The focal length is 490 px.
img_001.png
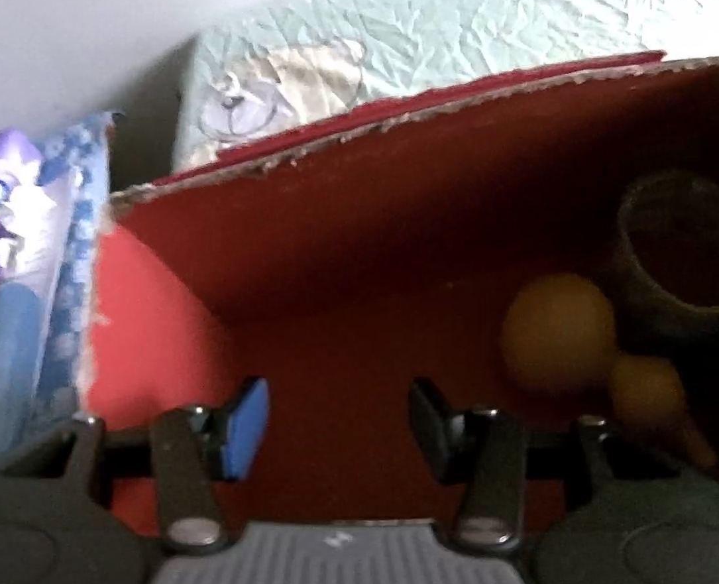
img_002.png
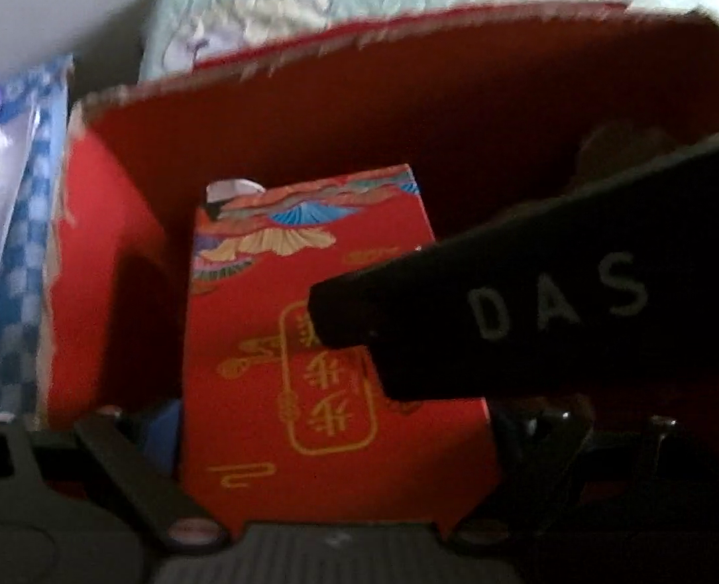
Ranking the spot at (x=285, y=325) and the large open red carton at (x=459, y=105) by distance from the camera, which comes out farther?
The large open red carton at (x=459, y=105)
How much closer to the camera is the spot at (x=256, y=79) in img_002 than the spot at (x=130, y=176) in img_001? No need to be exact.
48 cm
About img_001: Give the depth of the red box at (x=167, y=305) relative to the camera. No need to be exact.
21 cm
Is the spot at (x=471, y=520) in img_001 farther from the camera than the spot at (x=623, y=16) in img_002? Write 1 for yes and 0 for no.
0
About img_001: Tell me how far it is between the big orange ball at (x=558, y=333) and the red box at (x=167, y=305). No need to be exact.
17 cm
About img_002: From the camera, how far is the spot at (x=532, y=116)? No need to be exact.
22 cm
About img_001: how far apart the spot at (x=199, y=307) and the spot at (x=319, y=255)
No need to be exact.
7 cm
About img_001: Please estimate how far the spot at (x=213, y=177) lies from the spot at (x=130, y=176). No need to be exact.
56 cm
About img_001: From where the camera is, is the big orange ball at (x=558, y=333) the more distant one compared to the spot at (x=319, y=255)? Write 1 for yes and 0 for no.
0
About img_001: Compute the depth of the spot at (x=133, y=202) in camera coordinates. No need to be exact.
18 cm
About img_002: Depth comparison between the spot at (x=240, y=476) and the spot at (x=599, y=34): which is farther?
The spot at (x=599, y=34)
